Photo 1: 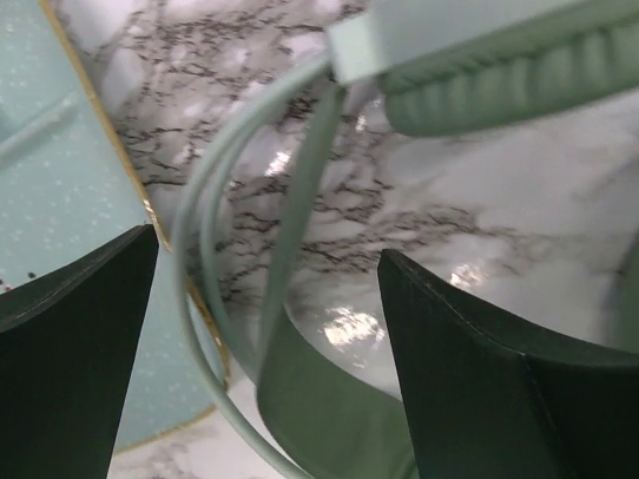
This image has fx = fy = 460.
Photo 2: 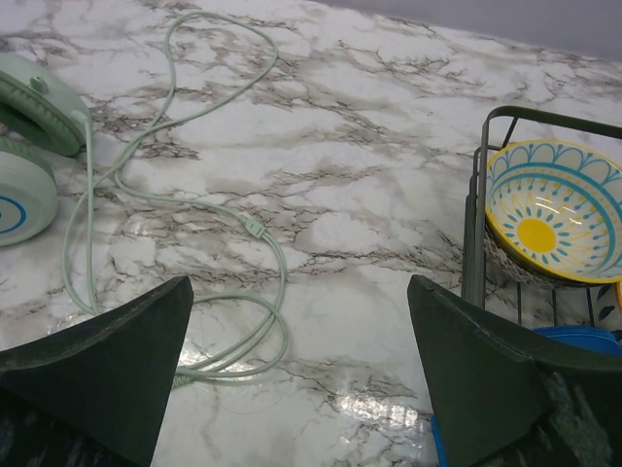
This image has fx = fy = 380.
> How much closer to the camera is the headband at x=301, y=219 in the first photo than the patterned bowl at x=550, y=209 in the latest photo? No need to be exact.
12 cm
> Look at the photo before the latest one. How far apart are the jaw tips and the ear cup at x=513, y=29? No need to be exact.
10 cm
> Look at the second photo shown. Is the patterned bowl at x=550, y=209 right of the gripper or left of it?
right
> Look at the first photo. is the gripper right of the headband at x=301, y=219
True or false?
false
